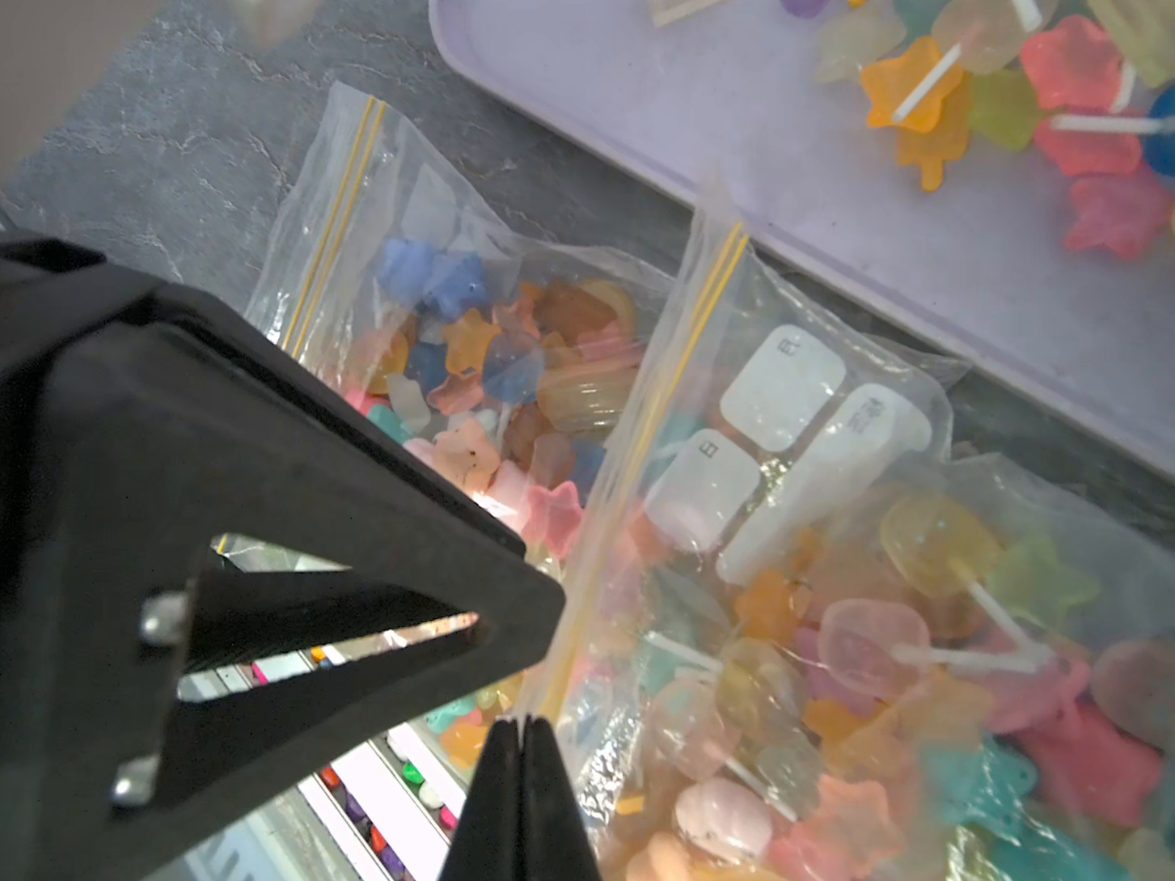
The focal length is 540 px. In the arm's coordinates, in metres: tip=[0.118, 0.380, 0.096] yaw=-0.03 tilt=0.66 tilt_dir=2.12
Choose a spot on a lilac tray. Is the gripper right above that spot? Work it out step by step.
Lilac tray: at (1115, 340)
Spot straight below the gripper: (617, 641)
Error right in the image ≈ 0.121 m
Error up in the image ≈ 0.079 m
Image right, in the arm's axes = (cos(yaw), sin(yaw)) = (cos(-0.03), sin(-0.03)) = (1.000, -0.030)
Image up, in the arm's axes = (-sin(yaw), cos(yaw)) = (0.030, 1.000)
Move = error right * image right + error up * image up = 0.121 * (1.000, -0.030) + 0.079 * (0.030, 1.000) = (0.123, 0.075) m
Target = tip + move = (0.118, 0.380) + (0.123, 0.075) = (0.241, 0.455) m
Length of the move = sqrt(0.123^2 + 0.075^2) = 0.144 m
Lined up (within 0.02 m)? 0.144 >= 0.02, so no
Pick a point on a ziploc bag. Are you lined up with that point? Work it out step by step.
Ziploc bag: at (479, 332)
Spot straight below the gripper: (617, 641)
Error right in the image ≈ -0.041 m
Error up in the image ≈ 0.092 m
Image right, in the arm's axes = (cos(yaw), sin(yaw)) = (cos(-0.03), sin(-0.03)) = (1.000, -0.030)
Image up, in the arm's axes = (-sin(yaw), cos(yaw)) = (0.030, 1.000)
Move = error right * image right + error up * image up = -0.041 * (1.000, -0.030) + 0.092 * (0.030, 1.000) = (-0.038, 0.093) m
Target = tip + move = (0.118, 0.380) + (-0.038, 0.093) = (0.080, 0.473) m
Length of the move = sqrt((-0.038)^2 + 0.093^2) = 0.100 m
Lined up (within 0.02 m)? 0.100 >= 0.02, so no
